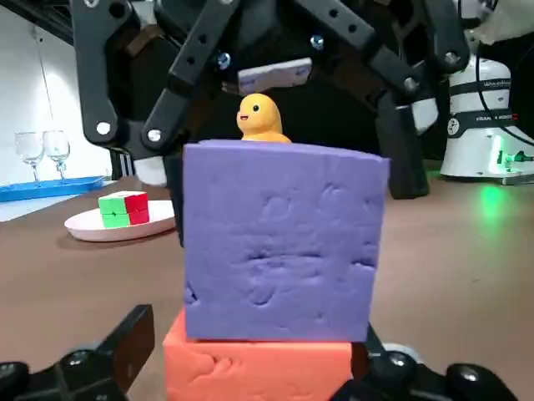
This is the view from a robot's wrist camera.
What's the approach distance from the fingertips to the small coloured cube seen at (123,209)?
A. 152 mm
B. 305 mm
C. 76 mm
D. 38 mm
Answer: B
how much distance between gripper fingers and the purple block seen at (282,217)
A. 157 mm
B. 78 mm
Answer: B
How far to the side of the end effector does the small coloured cube seen at (123,209) lie?
A. 205 mm to the left
B. 205 mm to the right
Answer: A
Which direction and how far sideways to align the fingertips with the orange foam block seen at (206,371), in mm? A rough figure will do.
Answer: 11 mm to the left
